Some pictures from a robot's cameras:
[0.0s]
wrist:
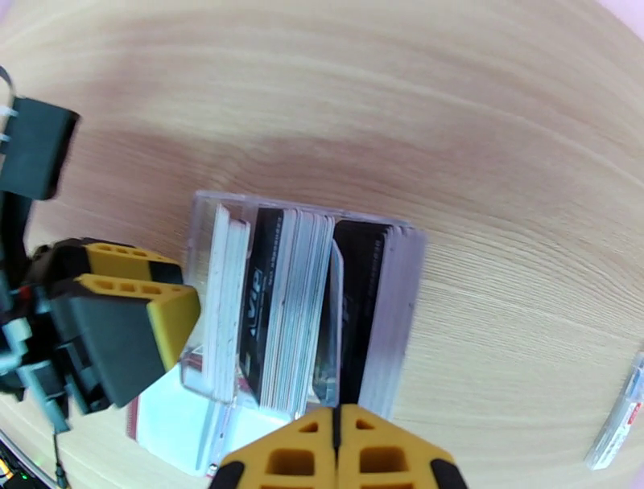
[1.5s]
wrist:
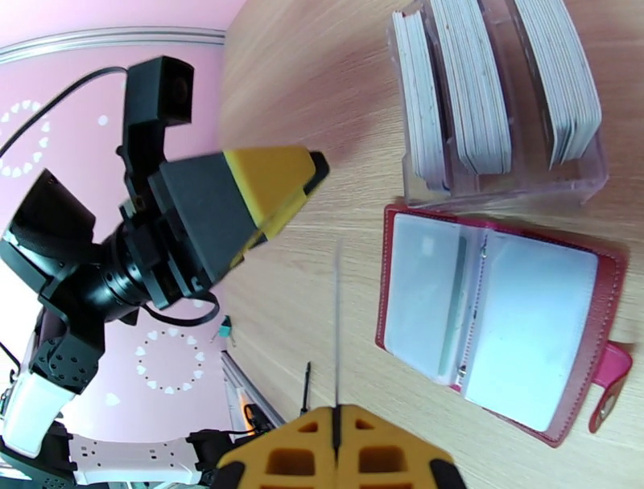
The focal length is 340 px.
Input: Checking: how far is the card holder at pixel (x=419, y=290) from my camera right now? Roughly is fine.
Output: That's 0.20 metres.
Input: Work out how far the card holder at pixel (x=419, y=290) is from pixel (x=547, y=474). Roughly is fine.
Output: Roughly 0.15 metres.
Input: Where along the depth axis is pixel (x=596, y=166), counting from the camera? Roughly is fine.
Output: Somewhere near 0.11 metres.
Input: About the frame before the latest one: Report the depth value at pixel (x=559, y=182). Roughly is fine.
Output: 0.19 metres, roughly.
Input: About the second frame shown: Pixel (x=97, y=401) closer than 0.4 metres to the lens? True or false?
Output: false
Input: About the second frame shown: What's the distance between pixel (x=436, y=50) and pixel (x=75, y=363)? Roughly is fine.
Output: It comes to 0.30 metres.
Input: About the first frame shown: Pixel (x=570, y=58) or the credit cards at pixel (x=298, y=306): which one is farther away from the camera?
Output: Pixel (x=570, y=58) is more distant.
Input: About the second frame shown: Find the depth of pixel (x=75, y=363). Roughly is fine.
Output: Approximately 0.18 metres.
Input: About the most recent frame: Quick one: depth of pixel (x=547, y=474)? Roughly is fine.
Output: It's roughly 0.13 metres from the lens.
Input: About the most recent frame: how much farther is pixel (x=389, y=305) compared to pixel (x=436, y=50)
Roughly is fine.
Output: 0.11 metres, approximately.
